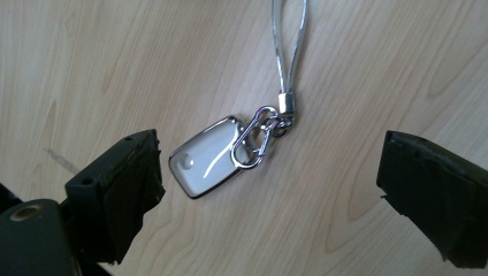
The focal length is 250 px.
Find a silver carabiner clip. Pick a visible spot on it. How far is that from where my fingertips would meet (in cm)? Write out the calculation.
Where the fingertips would meet: pixel (265, 154), depth ~ 11.4 cm
Silver carabiner clip: pixel (265, 122), depth ~ 16.9 cm
Ahead = object depth - fingertip depth = 16.9 - 11.4 = 5.5 cm
Right of the fingertips ~ 0.5 cm
Down from the fingertips ~ -1.8 cm
Straight-line distance = sqrt(ahead**2 + right**2 + down**2) = sqrt(5.5**2 + 0.5**2 + (-1.8)**2) = 5.8 cm
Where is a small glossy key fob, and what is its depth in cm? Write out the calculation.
Position in the image: (201, 167)
Opposite edges: (198, 134), (227, 179)
Apparent size = sqrt((227 - 198)**2 + (179 - 134)**2) = 54 px
Actual size ~ 3.9 cm
Distance from the camera = focal length * actual size / apparent size = 250 * 3.9 / 54 = 18.1 cm
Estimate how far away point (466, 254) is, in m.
0.065
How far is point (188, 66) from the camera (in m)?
0.190
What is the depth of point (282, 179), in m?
0.177
